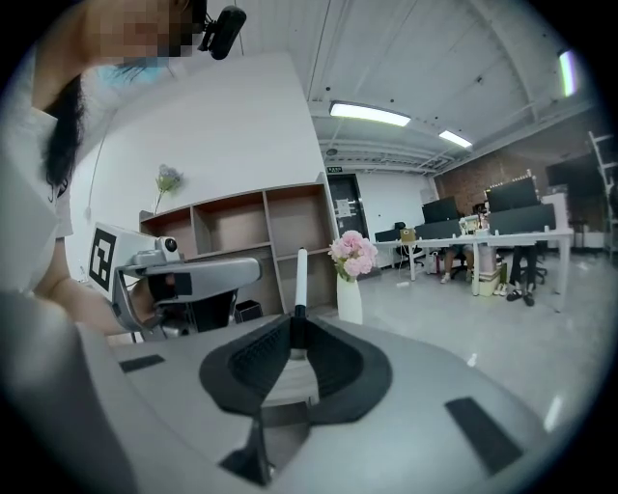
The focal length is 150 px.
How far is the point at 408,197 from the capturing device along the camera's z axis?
3.537 meters

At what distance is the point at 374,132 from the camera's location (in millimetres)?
2119

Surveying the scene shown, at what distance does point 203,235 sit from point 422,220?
499.5 cm

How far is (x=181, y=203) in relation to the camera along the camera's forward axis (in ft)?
2.020

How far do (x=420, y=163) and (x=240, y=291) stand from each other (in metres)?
5.080

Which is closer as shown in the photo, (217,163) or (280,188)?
(280,188)

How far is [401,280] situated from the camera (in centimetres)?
246.0

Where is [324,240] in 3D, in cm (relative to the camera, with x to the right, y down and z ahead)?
(10.1, -2.5, 68.6)

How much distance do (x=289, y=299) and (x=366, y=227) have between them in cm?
324.4

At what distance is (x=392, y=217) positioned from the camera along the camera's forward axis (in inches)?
136.42

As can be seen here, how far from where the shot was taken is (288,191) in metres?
0.586

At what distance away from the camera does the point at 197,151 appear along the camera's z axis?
621 mm

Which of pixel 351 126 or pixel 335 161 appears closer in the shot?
pixel 351 126

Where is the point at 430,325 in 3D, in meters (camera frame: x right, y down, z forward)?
(1.271, 0.801, 1.081)

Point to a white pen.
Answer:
[300,276]

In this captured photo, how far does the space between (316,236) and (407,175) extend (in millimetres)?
4692

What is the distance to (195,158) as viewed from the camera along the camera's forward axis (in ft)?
2.037

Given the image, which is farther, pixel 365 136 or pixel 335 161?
pixel 335 161
